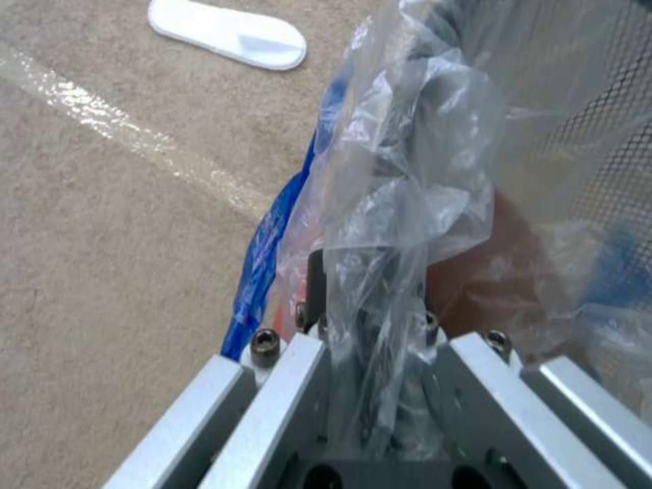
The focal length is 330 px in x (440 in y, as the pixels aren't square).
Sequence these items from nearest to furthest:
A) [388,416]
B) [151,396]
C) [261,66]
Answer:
[388,416], [151,396], [261,66]

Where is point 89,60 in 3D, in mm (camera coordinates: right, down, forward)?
(-373, -215, 512)

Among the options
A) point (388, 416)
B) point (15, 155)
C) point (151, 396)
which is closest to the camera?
point (388, 416)

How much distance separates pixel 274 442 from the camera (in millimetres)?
65

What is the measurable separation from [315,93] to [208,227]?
0.898 ft

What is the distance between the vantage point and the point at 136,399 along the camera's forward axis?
36.8cm

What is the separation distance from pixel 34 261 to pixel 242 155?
27.8 centimetres

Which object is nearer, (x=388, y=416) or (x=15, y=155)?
(x=388, y=416)

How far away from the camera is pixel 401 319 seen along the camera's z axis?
0.330 ft

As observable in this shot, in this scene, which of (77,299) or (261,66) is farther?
(261,66)

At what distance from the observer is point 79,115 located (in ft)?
1.56

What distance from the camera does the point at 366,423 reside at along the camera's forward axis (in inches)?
3.90

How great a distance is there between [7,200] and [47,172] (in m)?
0.05

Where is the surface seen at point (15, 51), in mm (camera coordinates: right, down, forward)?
(-463, -214, 487)

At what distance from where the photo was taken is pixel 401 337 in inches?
3.92

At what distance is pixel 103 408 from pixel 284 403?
38.5 cm

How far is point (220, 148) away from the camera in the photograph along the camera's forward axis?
20.17 inches

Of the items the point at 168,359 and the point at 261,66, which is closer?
the point at 168,359

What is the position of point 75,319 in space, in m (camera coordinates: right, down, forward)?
(-0.296, 0.066, 0.383)

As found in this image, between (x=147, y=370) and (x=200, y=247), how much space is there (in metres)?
0.13

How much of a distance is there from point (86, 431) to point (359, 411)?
38.0cm

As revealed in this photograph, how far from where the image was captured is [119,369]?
1.232ft

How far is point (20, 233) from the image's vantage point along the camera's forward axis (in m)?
0.40
